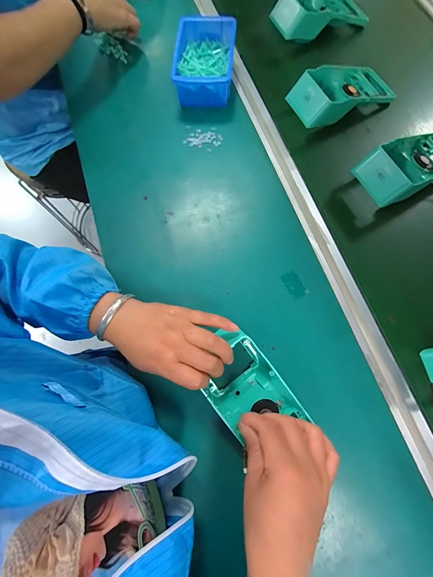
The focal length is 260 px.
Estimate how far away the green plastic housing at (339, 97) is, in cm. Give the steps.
Endpoints: (290, 107), (378, 75)
Physical size ≈ 16.0 cm
Size in pixels = sqrt((378 - 290)^2 + (107 - 75)^2) = 94 px
Depth = focal length * physical size / size in pixels = 260 * 16.0 / 94 = 44.3 cm
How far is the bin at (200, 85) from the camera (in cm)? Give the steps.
Endpoints: (206, 17), (198, 107)
Physical size ≈ 16.2 cm
Size in pixels = sqrt((206 - 198)^2 + (107 - 17)^2) = 90 px
Depth = focal length * physical size / size in pixels = 260 * 16.2 / 90 = 46.8 cm
